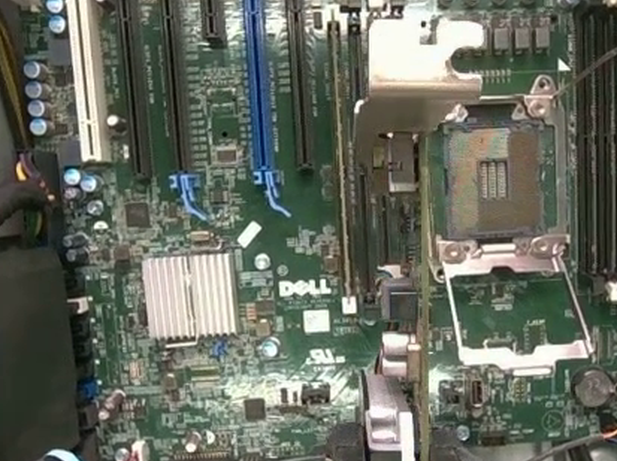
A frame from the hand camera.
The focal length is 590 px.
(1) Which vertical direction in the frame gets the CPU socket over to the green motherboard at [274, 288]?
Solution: Down
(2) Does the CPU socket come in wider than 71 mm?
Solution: No
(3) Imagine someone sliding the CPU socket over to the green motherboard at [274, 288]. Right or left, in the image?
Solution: Left
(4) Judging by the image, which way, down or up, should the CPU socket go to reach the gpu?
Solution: Down
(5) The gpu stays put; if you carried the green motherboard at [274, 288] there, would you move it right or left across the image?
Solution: Right
